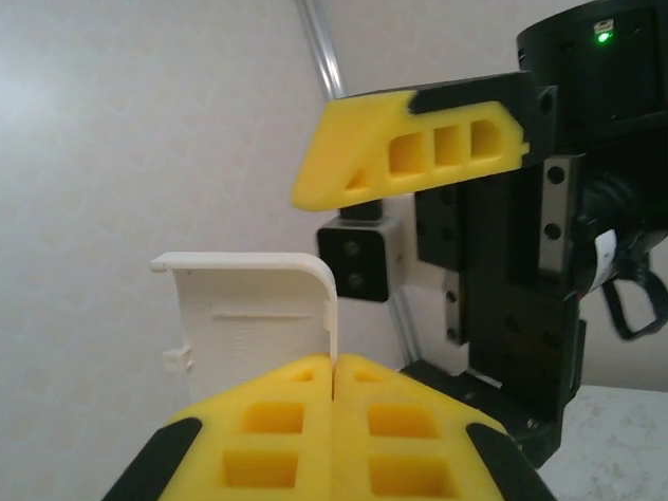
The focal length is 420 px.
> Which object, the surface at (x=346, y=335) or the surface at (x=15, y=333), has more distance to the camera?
The surface at (x=346, y=335).
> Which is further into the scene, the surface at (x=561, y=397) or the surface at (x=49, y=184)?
The surface at (x=49, y=184).
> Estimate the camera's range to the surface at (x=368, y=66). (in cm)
79.8 cm.
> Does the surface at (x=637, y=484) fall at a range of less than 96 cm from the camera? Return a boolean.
True
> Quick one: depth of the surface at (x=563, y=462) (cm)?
54.7 cm.
